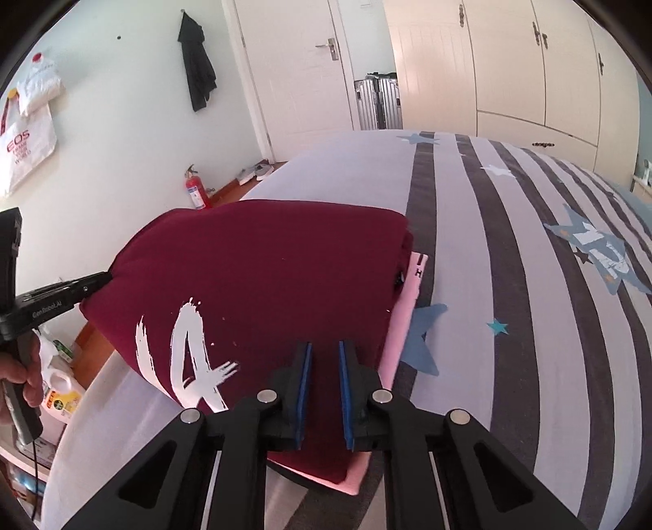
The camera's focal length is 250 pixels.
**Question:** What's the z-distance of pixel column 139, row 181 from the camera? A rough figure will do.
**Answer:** 44 inches

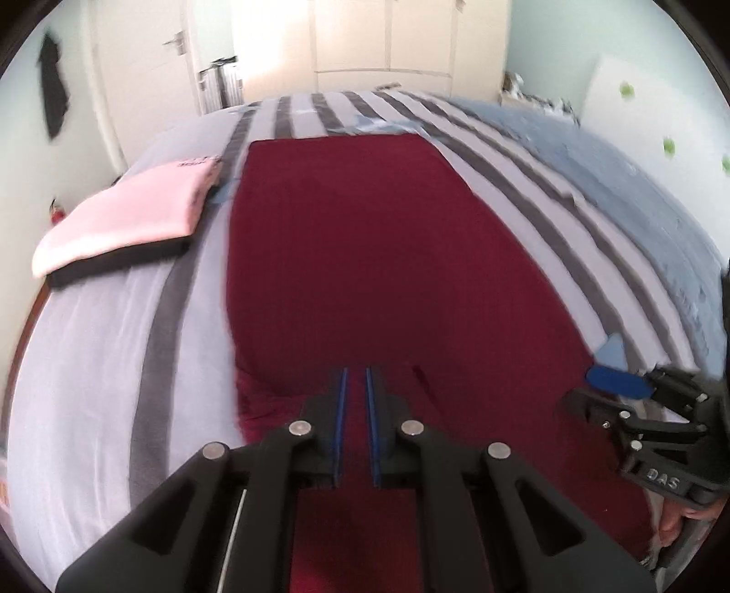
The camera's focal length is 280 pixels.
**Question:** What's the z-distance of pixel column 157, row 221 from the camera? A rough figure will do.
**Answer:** 9 inches

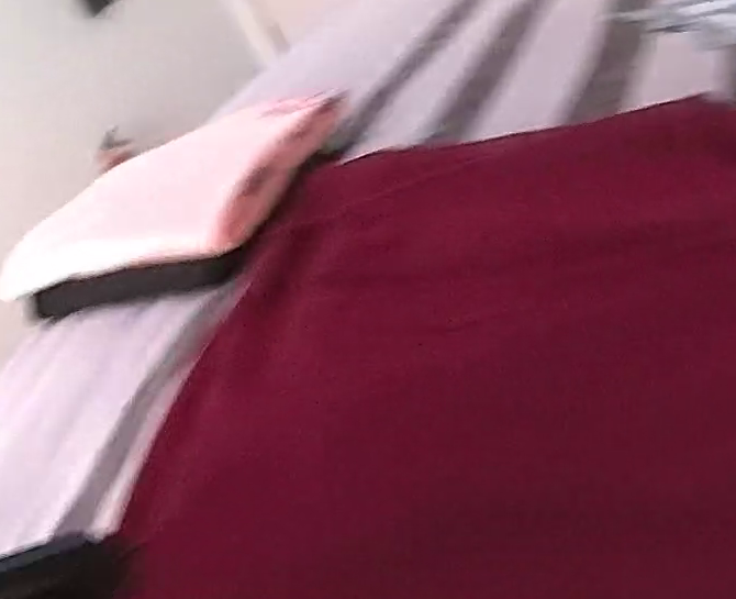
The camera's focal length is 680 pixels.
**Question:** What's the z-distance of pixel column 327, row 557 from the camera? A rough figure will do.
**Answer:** 8 inches

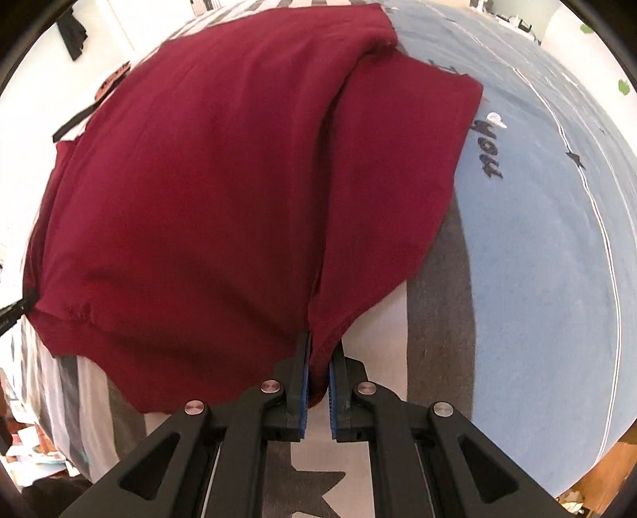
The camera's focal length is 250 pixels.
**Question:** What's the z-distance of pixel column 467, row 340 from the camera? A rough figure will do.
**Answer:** 4 inches

